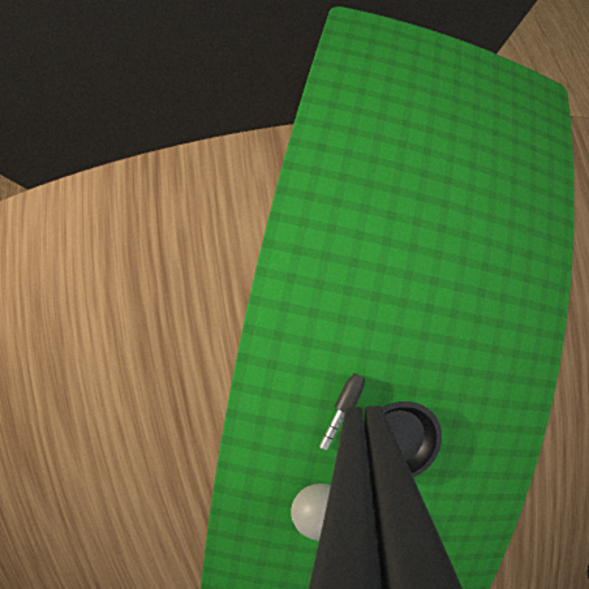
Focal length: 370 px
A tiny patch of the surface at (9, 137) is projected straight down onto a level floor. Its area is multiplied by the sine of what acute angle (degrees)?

Approx. 0 degrees.

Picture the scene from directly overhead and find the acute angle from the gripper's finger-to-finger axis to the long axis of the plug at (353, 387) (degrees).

Approx. 62 degrees.

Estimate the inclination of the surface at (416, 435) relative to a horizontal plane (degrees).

Approx. 1 degree.

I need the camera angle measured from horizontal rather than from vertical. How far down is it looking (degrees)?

Approx. 86 degrees.

